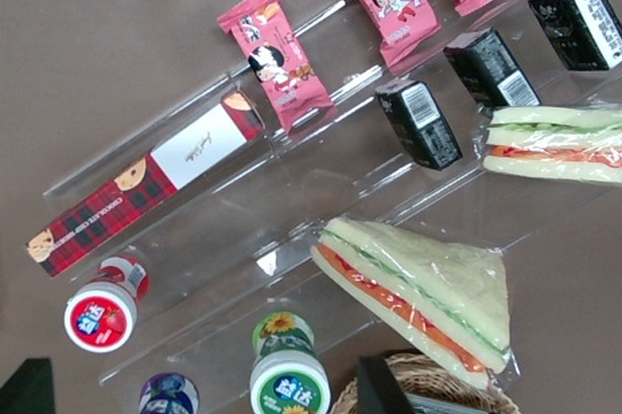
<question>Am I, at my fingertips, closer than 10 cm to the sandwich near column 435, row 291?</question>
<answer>no</answer>
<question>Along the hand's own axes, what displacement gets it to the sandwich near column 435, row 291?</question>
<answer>13.7 cm to the right, 4.2 cm down and 18.6 cm forward</answer>
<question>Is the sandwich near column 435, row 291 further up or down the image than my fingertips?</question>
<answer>up</answer>
